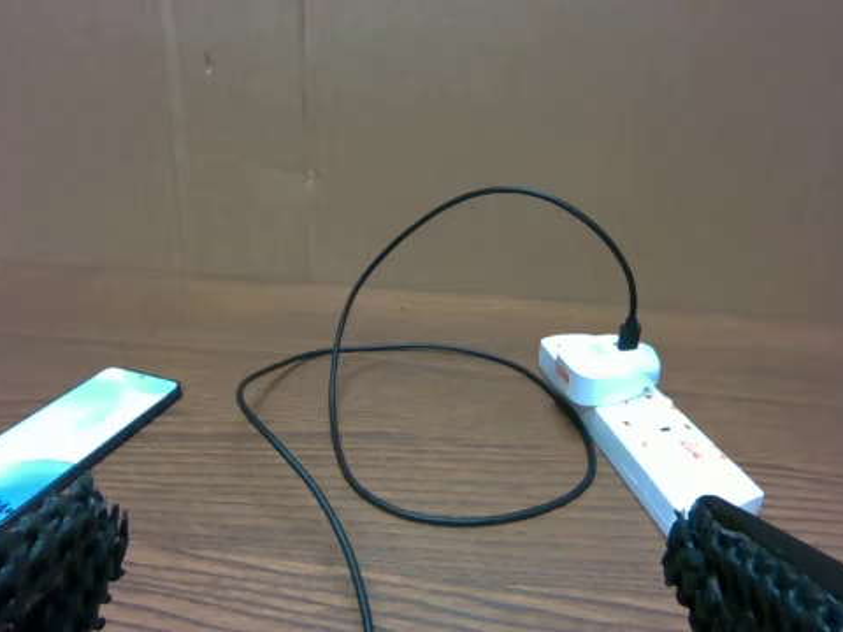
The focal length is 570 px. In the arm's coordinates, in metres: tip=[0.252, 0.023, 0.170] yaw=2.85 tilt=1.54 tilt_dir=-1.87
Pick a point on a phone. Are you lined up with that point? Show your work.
Phone: pixel (30, 462)
Where the gripper would land if lowered vertically: below the picture
Error right in the picture: about -0.235 m
Error up in the picture: about 0.207 m
Picture right, in the arm's axes = (cos(yaw), sin(yaw)) = (cos(2.85), sin(2.85)) = (-0.958, 0.287)
Picture up, in the arm's axes = (-sin(yaw), cos(yaw)) = (-0.287, -0.958)
Move = error right * picture right + error up * picture up = -0.235 * (-0.958, 0.287) + 0.207 * (-0.287, -0.958) = (0.166, -0.266) m
New position = tip + move = (0.252, 0.023) + (0.166, -0.266) = (0.418, -0.243) m
Length of the move = sqrt(0.166^2 + (-0.266)^2) = 0.314 m
Lined up (within 0.02 m)? 0.314 >= 0.02, so no
